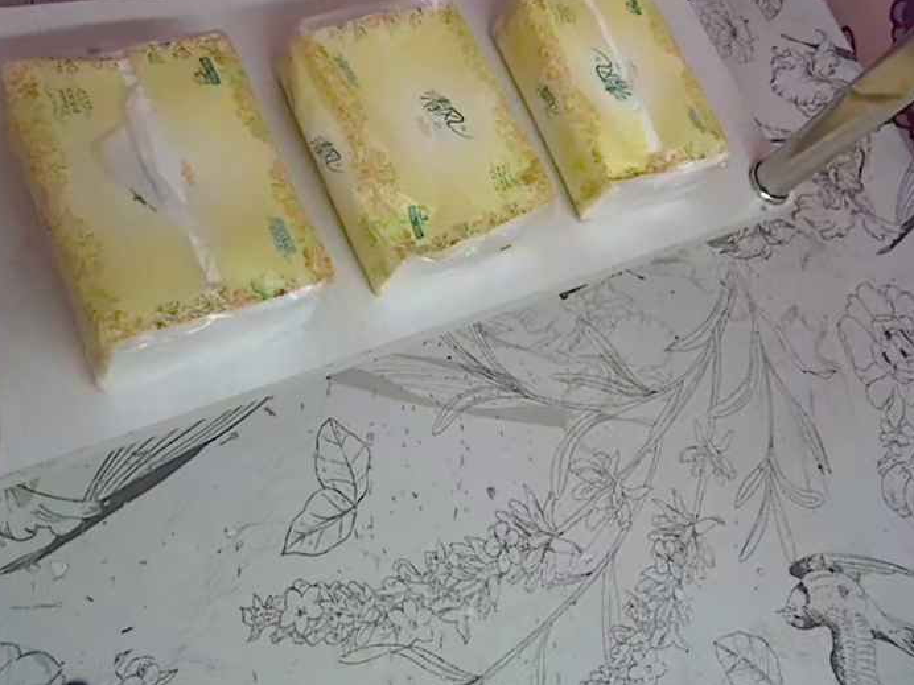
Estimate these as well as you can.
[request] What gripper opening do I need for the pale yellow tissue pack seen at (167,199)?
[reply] 0.090 metres
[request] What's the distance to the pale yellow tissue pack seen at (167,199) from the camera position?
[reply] 0.344 metres
